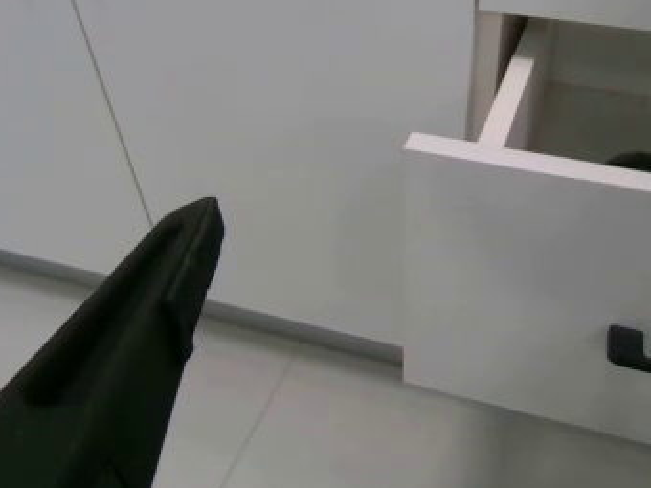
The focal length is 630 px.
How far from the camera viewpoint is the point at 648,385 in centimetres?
37.7

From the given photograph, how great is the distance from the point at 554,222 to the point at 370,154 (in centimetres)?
29.1

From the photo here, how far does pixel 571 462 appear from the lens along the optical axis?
71.2 centimetres

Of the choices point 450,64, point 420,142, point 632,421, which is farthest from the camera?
point 450,64

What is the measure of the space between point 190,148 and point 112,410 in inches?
24.44

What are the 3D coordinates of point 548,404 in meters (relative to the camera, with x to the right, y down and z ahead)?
(0.159, 0.115, 0.425)

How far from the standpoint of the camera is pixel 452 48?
50.4 cm

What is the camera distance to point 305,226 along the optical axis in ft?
2.262

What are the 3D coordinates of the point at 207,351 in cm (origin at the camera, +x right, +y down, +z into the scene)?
(-15.9, 14.9, 89.6)

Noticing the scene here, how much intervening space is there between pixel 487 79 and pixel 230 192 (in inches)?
12.31

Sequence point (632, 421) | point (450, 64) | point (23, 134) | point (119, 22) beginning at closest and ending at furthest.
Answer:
point (632, 421) → point (450, 64) → point (119, 22) → point (23, 134)

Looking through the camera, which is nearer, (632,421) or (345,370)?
(632,421)

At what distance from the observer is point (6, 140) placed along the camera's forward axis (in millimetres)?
787

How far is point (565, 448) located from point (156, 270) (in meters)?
0.735

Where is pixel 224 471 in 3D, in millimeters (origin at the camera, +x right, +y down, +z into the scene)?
(-118, 275, 773)

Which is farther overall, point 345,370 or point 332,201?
point 345,370

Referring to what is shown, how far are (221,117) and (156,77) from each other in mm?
73

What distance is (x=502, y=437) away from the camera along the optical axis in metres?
0.747

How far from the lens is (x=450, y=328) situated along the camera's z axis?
41.5cm

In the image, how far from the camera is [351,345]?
2.766 feet

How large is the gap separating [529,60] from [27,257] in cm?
80.0

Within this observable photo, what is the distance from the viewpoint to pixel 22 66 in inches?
27.68

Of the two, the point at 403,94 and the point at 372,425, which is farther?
the point at 372,425
